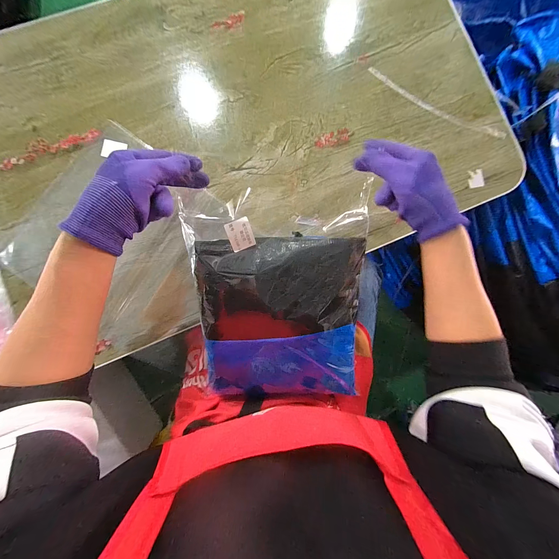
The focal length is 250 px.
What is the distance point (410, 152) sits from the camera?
313mm

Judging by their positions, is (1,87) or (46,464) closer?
(46,464)

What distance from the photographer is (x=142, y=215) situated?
0.879 feet

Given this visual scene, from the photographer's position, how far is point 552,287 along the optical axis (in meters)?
0.50

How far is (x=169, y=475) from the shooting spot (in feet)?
0.74

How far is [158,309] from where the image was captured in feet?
1.44

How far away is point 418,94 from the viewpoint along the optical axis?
1.540 ft

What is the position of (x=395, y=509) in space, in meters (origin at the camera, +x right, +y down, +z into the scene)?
(0.095, 0.189, 0.203)

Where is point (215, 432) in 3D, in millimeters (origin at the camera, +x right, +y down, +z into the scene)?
(-71, 171, 276)

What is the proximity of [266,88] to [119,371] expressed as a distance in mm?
843

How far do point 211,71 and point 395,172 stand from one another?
384 mm

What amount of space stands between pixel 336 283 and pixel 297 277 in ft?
0.19

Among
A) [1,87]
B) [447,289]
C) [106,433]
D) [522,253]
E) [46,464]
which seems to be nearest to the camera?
[46,464]

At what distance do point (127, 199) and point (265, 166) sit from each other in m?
0.26

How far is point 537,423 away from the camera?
23.5 cm

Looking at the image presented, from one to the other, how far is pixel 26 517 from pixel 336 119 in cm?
60.6

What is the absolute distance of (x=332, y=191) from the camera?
44.4 centimetres

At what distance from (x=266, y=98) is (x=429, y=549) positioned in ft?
1.98

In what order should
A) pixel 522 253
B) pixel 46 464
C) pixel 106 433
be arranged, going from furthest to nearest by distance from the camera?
pixel 106 433
pixel 522 253
pixel 46 464

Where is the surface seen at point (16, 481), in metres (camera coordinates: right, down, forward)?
(-0.194, 0.149, 0.183)

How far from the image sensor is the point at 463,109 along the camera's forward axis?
0.47 m

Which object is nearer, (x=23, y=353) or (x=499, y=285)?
(x=23, y=353)

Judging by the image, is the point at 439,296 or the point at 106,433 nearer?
the point at 439,296
